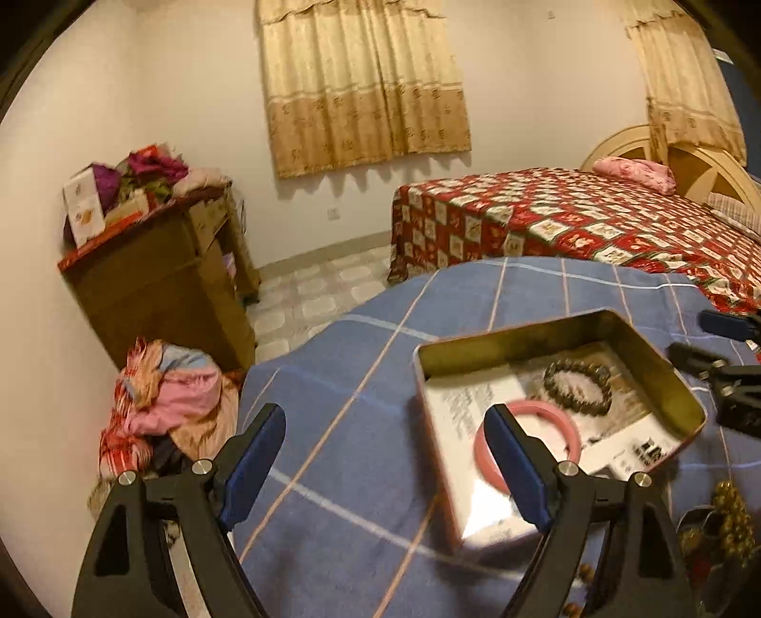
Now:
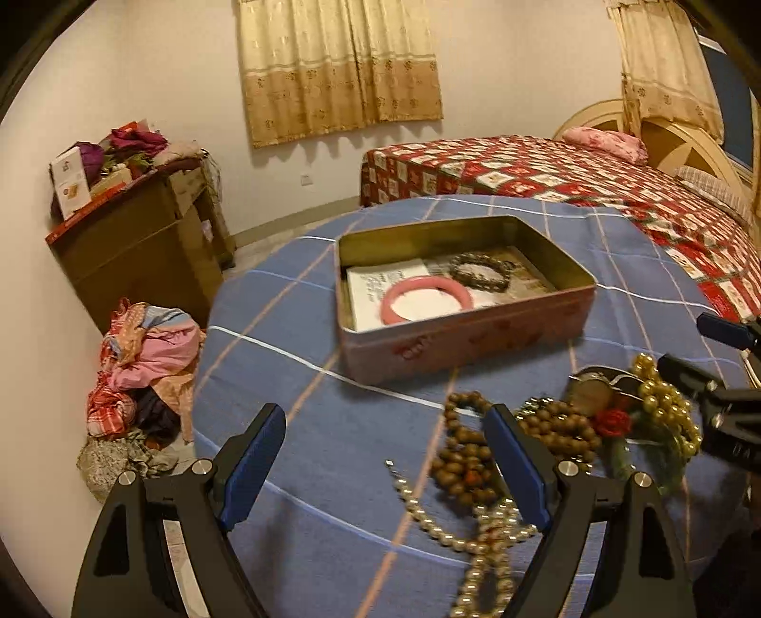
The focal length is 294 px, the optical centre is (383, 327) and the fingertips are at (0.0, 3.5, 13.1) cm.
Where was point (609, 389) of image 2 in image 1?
[700, 535]
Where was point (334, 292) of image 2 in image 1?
[409, 416]
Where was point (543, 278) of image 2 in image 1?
[641, 390]
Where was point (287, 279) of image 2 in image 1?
[344, 393]
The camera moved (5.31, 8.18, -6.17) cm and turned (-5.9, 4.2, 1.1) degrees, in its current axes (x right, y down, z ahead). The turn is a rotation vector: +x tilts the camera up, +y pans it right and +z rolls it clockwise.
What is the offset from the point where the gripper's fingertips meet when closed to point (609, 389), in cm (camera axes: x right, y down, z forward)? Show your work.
Match in image 1: (700, 535)
Lens distortion: too large to triangulate
Depth by eye ≈ 14.1 cm
Right of the camera ≈ 14.2 cm
Down from the camera ≈ 3.8 cm
From the fingertips = (right, down, depth) − fingertips = (14.2, 3.8, 14.1) − (0.0, 3.5, 13.1) = (14.2, 0.3, 1.0) cm
Between the fingers? no
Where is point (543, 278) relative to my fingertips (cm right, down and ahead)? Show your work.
Match in image 1: (641, 390)
Lens distortion: too large to triangulate
Depth by eye ≈ 26.4 cm
Right of the camera ≈ 16.3 cm
Down from the camera ≈ -5.0 cm
From the fingertips = (right, down, depth) − fingertips = (16.3, -5.0, 26.4) − (0.0, 3.5, 13.1) = (16.3, -8.5, 13.3) cm
Between the fingers? no
